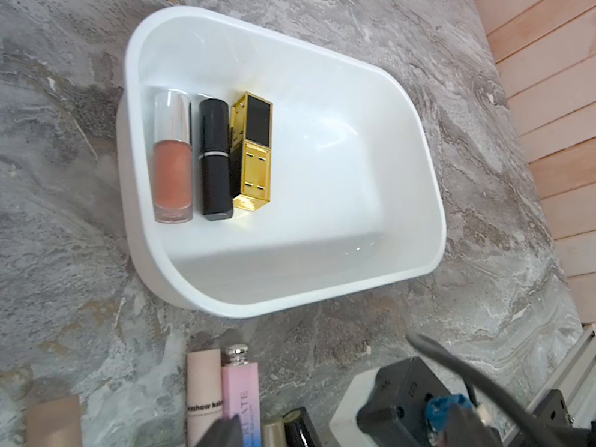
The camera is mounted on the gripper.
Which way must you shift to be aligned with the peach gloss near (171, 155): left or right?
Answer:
Left
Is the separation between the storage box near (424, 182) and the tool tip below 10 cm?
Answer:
No
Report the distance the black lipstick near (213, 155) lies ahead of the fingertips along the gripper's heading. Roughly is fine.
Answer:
Roughly 18 cm
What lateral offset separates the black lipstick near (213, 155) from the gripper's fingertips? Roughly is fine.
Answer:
Left: 8 cm
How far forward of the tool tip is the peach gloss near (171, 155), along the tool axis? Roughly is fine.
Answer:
Roughly 16 cm
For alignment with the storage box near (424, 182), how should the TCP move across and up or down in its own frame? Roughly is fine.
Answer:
Right: 7 cm / down: 6 cm
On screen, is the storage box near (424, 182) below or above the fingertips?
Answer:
Above
